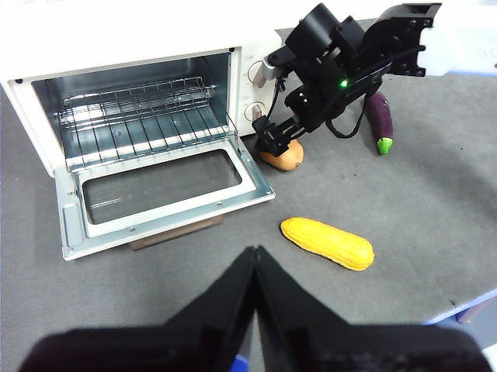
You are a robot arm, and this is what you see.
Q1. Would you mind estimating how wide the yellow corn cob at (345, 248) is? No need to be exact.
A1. 4 cm

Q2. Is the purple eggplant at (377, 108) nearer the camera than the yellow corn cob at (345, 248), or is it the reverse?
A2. the yellow corn cob

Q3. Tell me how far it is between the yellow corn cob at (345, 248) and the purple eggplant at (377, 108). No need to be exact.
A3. 34 cm

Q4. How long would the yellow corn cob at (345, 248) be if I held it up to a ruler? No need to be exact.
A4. 14 cm

